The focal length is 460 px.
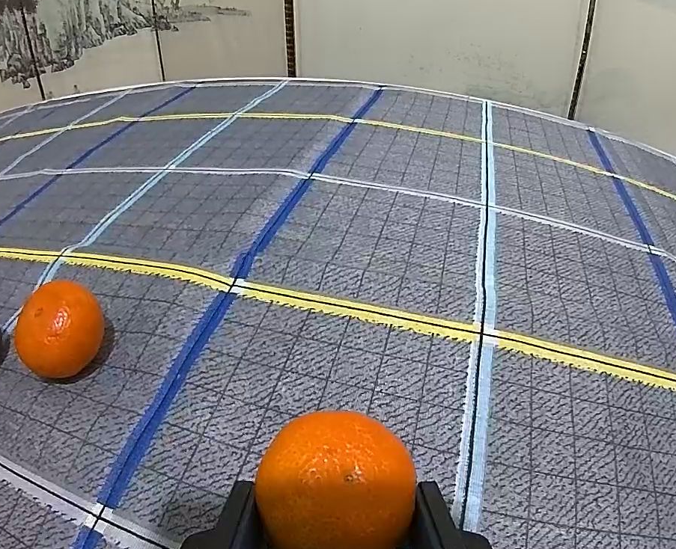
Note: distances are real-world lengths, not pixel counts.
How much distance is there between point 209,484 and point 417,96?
39.9 centimetres

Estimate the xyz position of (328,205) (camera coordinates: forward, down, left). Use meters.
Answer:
(0.245, -0.037, 0.005)

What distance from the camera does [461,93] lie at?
29.15 inches

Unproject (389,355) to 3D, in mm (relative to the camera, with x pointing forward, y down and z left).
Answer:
(161, 29, -18)

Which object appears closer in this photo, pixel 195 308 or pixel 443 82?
pixel 195 308

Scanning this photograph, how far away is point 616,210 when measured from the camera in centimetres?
26.3

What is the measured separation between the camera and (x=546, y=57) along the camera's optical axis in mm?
647

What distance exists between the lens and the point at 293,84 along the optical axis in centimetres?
45.8

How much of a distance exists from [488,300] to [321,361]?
0.08 meters

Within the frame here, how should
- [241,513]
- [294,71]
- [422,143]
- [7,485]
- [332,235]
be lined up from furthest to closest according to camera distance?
[294,71]
[422,143]
[332,235]
[7,485]
[241,513]

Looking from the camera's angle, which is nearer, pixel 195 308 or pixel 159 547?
pixel 159 547

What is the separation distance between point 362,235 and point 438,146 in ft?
0.44

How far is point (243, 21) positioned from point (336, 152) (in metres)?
0.70

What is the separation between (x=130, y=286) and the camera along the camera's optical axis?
7.63 inches

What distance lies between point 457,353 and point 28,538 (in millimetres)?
161

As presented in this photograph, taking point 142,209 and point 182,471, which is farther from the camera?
point 142,209

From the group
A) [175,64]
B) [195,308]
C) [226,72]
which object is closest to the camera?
[195,308]

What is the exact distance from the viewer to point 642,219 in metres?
0.26

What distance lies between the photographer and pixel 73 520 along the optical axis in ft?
0.35

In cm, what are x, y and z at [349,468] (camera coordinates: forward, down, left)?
(9.3, 4.2, -0.3)

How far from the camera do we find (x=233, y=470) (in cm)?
12.5

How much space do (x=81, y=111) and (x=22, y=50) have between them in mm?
1083

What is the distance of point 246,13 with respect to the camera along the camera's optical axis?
0.80 meters
